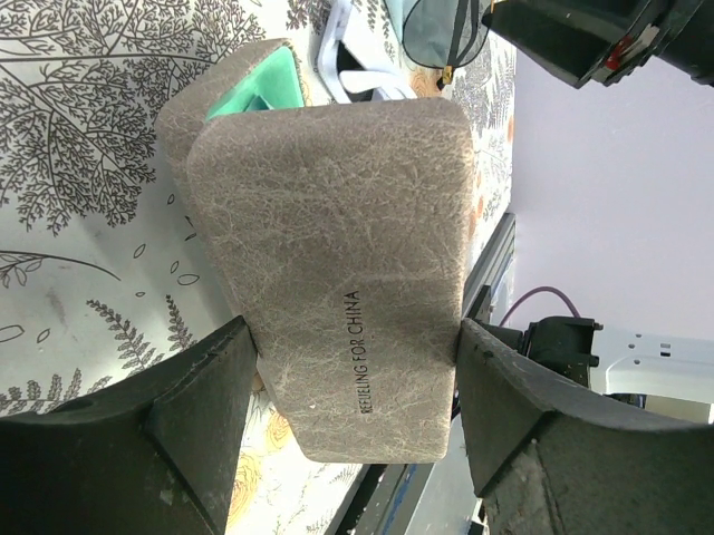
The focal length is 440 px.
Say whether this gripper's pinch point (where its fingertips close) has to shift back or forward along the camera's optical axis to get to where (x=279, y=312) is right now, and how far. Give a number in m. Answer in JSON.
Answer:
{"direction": "back", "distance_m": 0.020}

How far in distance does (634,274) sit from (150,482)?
2.725 feet

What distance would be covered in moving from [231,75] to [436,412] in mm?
129

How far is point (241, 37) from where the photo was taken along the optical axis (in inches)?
6.70

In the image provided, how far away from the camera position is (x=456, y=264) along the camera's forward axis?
114 mm

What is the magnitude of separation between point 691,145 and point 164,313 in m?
0.726

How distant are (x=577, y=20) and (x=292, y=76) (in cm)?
17.1

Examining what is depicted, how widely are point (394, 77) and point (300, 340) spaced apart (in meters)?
0.217

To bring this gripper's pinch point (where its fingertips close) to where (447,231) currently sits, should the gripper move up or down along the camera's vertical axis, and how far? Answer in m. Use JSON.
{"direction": "up", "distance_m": 0.029}

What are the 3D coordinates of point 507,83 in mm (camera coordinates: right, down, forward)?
(202, -257, 587)

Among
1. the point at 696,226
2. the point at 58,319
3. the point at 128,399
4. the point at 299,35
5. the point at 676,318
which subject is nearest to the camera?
the point at 128,399

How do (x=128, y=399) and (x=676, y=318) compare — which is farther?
(x=676, y=318)

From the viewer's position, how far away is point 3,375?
115mm

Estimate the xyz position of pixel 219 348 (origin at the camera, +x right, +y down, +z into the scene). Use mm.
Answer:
(-36, 20, 112)

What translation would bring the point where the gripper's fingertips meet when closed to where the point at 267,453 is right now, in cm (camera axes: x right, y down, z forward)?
(-4.6, 7.5, 7.5)

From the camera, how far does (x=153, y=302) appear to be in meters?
0.152

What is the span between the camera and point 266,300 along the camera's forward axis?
12.6 cm

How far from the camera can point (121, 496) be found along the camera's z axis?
0.213 feet

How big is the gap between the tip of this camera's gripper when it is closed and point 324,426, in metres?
0.042

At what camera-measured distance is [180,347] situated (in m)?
0.165

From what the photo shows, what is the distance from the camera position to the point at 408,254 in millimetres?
113

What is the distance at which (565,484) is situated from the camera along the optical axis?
0.068 m

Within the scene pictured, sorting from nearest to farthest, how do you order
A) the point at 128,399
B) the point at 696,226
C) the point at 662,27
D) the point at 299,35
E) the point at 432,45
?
1. the point at 128,399
2. the point at 299,35
3. the point at 662,27
4. the point at 432,45
5. the point at 696,226

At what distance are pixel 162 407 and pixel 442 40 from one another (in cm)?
32.3

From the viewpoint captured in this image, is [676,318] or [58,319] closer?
[58,319]

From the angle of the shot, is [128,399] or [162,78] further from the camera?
[162,78]

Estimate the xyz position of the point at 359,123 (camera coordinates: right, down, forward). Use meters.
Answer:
(0.000, -0.032, 0.095)
